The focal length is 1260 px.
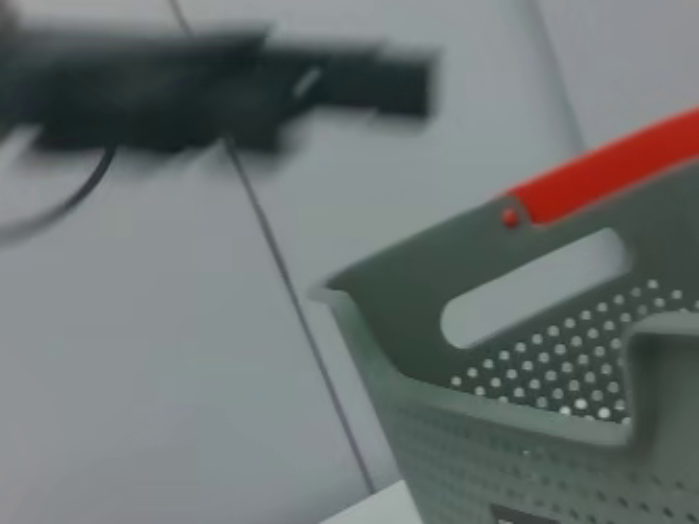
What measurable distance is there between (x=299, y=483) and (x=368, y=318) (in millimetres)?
303

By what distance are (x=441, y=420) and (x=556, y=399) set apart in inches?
6.62

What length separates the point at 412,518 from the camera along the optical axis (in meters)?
0.791

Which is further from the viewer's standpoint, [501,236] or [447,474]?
[501,236]

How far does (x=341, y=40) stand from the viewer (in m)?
0.863

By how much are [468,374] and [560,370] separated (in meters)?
0.052

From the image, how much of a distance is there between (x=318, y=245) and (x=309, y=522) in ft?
0.632

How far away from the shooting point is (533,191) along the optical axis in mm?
637

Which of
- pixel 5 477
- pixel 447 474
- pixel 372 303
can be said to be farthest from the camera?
pixel 5 477

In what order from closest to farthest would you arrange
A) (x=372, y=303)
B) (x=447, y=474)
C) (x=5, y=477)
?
(x=447, y=474) → (x=372, y=303) → (x=5, y=477)

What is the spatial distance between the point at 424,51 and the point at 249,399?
10.62 inches

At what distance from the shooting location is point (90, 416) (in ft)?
2.682

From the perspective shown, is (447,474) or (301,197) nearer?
(447,474)

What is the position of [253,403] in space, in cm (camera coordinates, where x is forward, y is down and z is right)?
(85.3, 9.6, -6.5)

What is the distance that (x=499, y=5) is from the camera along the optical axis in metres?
0.901

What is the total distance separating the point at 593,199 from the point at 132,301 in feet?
1.065

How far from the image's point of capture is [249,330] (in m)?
0.850

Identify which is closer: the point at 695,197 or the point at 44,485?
the point at 695,197

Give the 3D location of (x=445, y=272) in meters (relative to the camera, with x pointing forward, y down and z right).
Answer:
(0.616, 0.005, 0.047)

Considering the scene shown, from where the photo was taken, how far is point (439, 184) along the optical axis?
892mm

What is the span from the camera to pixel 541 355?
637 mm

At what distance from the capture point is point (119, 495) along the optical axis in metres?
0.826

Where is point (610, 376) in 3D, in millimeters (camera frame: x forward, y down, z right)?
(650, 59, 134)
